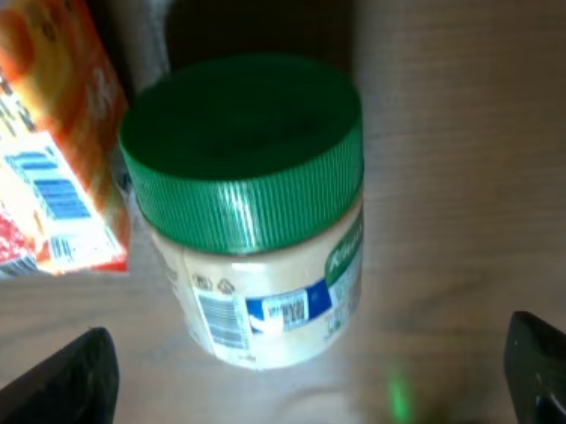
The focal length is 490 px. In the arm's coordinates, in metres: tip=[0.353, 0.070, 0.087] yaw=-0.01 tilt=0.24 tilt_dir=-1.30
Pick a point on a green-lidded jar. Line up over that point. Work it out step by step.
Green-lidded jar: pixel (241, 131)
Going straight down, the gripper lands at: (290, 238)
Error right in the image: about -0.012 m
Error up in the image: about 0.021 m
Image right, in the arm's axes = (cos(yaw), sin(yaw)) = (cos(-0.01), sin(-0.01)) = (1.000, -0.010)
Image up, in the arm's axes = (-sin(yaw), cos(yaw)) = (0.010, 1.000)
Move = error right * image right + error up * image up = -0.012 * (1.000, -0.010) + 0.021 * (0.010, 1.000) = (-0.012, 0.021) m
Target = tip + move = (0.353, 0.070) + (-0.012, 0.021) = (0.341, 0.091) m
Length of the move = sqrt((-0.012)^2 + 0.021^2) = 0.024 m
Lined up before moving (within 0.02 m)? 0.024 >= 0.02, so no
